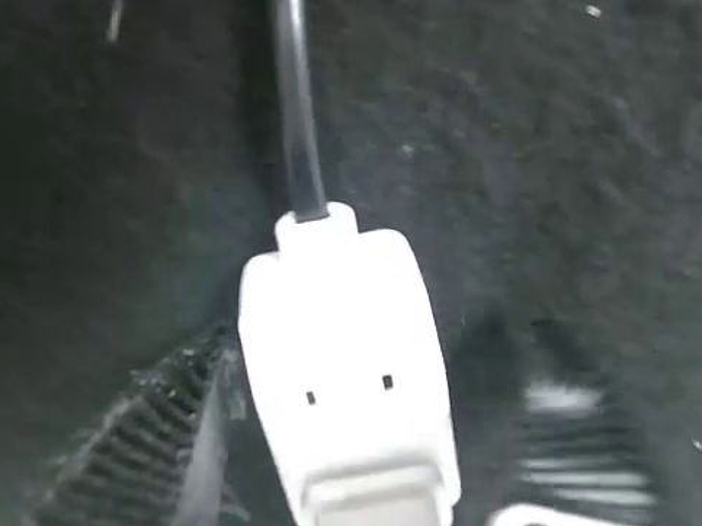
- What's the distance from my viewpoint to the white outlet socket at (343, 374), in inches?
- It's about 3.8 inches away.
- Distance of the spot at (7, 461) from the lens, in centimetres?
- Somewhere near 12.8 centimetres.
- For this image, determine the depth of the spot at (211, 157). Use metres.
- I'd say 0.103 metres.
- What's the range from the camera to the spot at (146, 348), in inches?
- About 4.7 inches from the camera.
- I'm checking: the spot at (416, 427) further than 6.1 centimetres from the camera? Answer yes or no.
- yes
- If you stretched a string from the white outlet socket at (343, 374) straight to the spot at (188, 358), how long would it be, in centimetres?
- Estimated: 3.1 centimetres.
